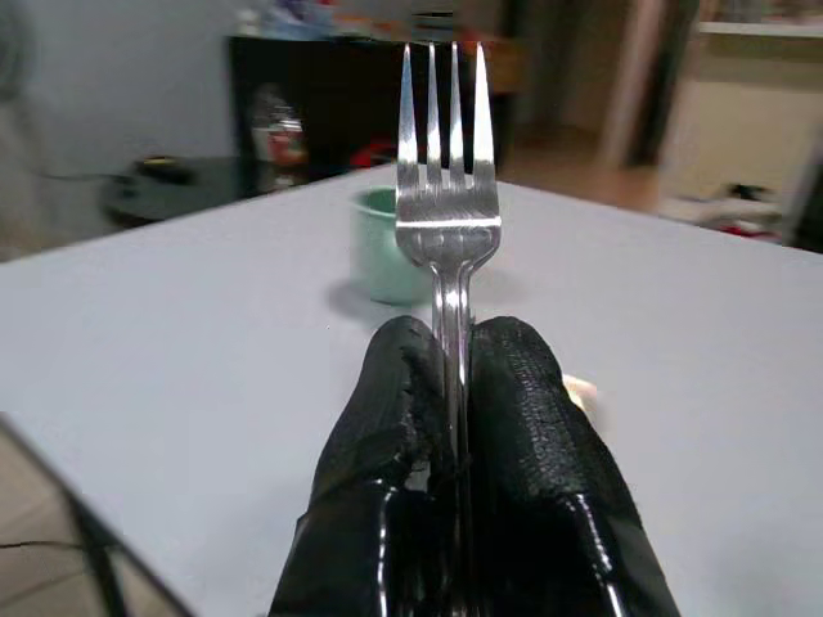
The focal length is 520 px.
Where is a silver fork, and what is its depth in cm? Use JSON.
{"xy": [445, 206], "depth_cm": 12.1}
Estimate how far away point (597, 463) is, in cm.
6.0
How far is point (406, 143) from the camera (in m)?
0.13
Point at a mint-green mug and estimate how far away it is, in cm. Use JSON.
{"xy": [382, 244], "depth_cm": 36.9}
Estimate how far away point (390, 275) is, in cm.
37.6
